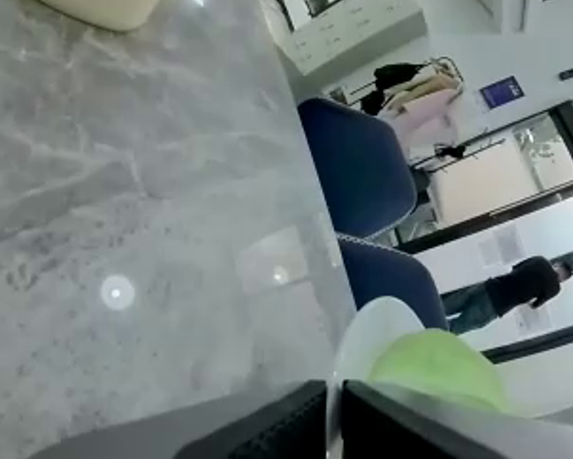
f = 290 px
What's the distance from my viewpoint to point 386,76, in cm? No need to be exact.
283 cm

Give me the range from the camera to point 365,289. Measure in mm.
392 mm

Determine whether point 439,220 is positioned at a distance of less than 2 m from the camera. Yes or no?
no

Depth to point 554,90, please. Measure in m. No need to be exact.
2.20 m

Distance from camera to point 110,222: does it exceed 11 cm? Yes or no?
yes

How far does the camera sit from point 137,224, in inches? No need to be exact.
7 in

